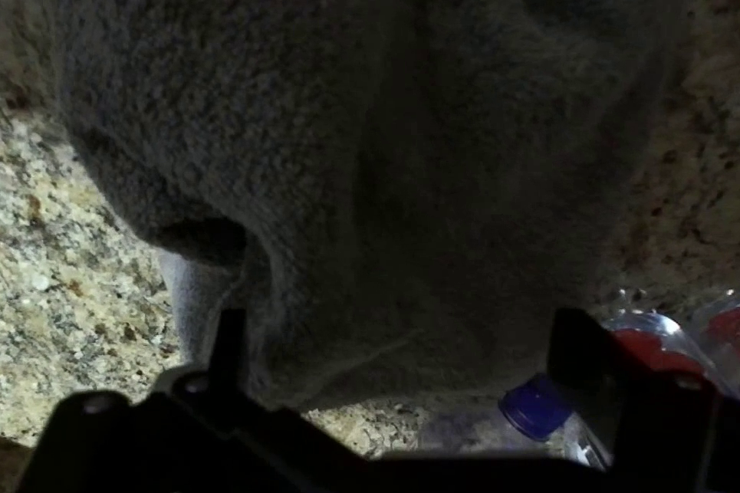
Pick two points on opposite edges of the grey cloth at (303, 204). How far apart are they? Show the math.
Real span ~ 20.2 cm
Edge pixels: (110, 204), (619, 204)
Apparent span = 619 - 110 = 509 px
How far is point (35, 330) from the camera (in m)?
0.31
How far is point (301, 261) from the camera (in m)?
0.14
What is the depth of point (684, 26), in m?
0.23
